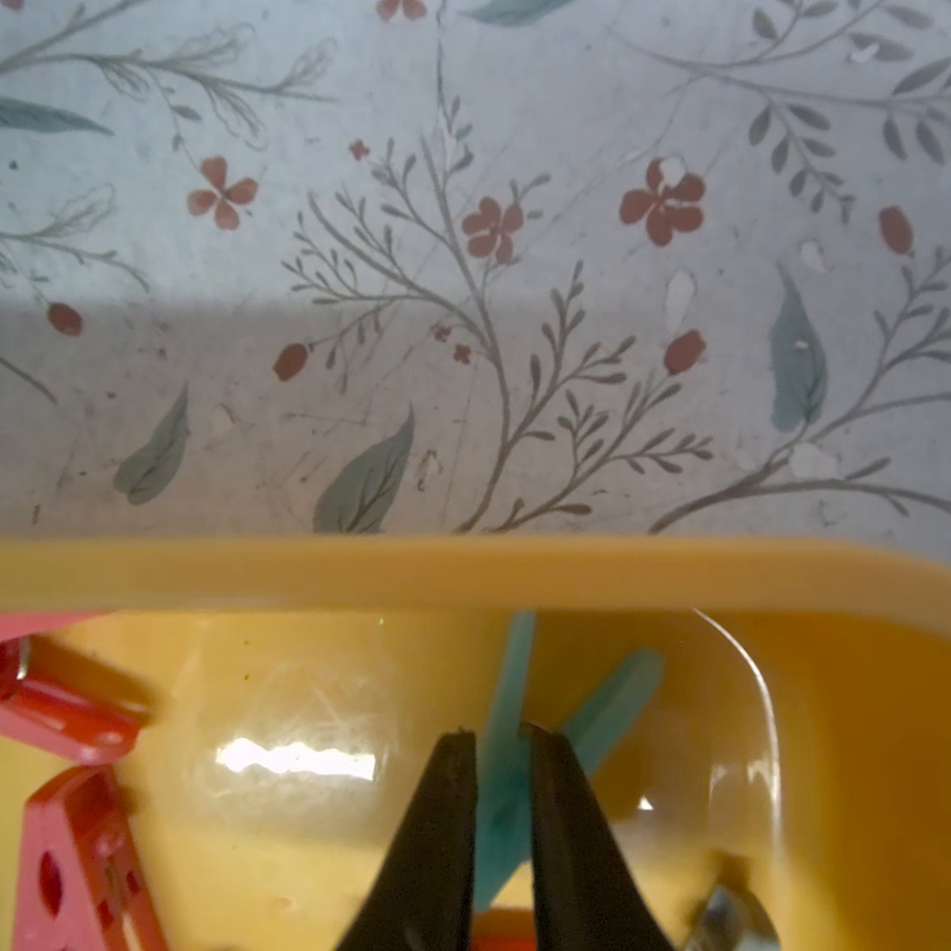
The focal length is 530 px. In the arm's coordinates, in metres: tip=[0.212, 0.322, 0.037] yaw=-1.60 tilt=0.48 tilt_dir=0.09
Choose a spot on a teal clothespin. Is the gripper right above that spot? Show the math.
Teal clothespin: pixel (509, 659)
Going straight down, the gripper lands at: (507, 735)
Gap right in the picture ≈ 0.001 m
Gap up in the picture ≈ 0.013 m
Picture right, in the arm's axes = (cos(yaw), sin(yaw)) = (cos(-1.60), sin(-1.60)) = (-0.029, -1.000)
Picture up, in the arm's axes = (-sin(yaw), cos(yaw)) = (1.000, -0.029)
Move = gap right · picture right + gap up · picture up = 0.001 · (-0.029, -1.000) + 0.013 · (1.000, -0.029) = (0.013, -0.001) m
New position = tip + move = (0.212, 0.322) + (0.013, -0.001) = (0.225, 0.321) m
Distance to move = √(0.013² + (-0.001)²) = 0.013 m
Lined up (within 0.02 m)? 0.013 < 0.02, so yes
